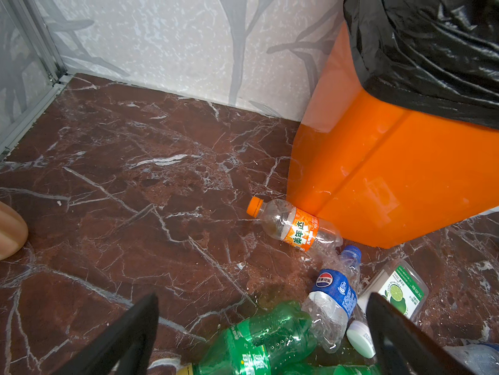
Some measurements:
(1) in this photo, which way does the green bottle near (270, 341) have to slide to end up at the blue cap near (351, 250): right or left?
Solution: right
(2) with the blue cap near (351, 250) as reference, is the green bottle near (270, 341) up or down in the image
Solution: down
(3) To be at the green bottle near (270, 341), must the blue cap near (351, 250) go farther from the camera or closer to it?
Solution: closer
